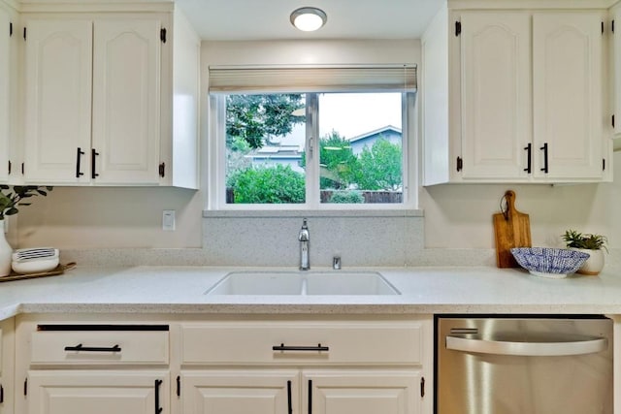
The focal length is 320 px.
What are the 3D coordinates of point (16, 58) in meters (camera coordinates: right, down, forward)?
(-1.37, -0.69, 1.48)

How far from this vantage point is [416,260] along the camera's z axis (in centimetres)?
181

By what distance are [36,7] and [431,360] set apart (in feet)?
7.64

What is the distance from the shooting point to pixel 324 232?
1820mm

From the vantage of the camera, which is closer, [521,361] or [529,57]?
[521,361]

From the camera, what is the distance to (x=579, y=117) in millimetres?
1485

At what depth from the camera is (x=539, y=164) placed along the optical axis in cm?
149

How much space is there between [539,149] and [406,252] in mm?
814

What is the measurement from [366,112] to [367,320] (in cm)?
126

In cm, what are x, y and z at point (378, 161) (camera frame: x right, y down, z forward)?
(41, -28, 192)

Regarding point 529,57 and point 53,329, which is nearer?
point 53,329

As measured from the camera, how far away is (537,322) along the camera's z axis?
115 cm

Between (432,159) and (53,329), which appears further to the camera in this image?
(432,159)

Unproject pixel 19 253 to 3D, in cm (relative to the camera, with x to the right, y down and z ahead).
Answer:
(-140, 22, 153)

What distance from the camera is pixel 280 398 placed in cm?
116

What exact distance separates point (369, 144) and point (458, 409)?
1.37 meters

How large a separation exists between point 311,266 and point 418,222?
658 millimetres

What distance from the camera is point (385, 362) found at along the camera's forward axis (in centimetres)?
116

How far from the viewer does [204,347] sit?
45.5 inches

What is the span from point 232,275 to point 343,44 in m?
1.45

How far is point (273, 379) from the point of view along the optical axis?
116 cm
